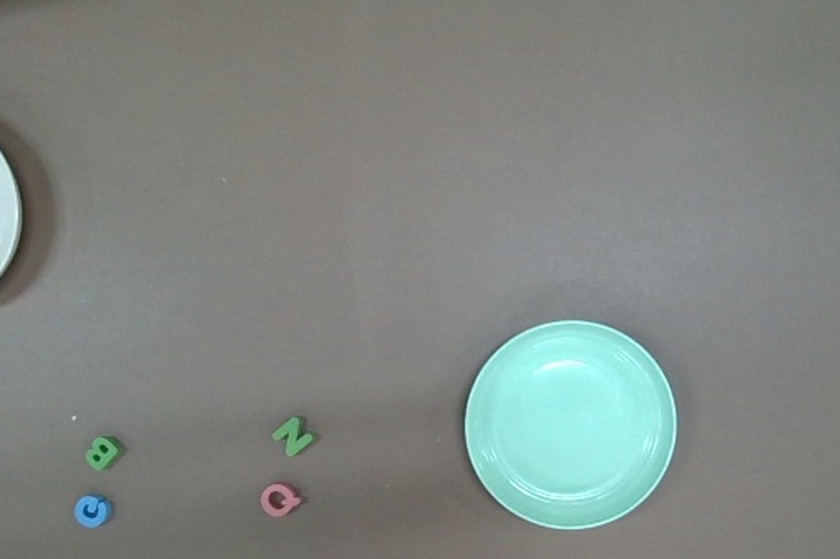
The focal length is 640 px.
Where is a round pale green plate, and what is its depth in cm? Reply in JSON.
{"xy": [573, 418], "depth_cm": 62.4}
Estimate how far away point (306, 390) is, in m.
0.632
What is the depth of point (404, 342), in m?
0.626
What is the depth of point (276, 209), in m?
0.619
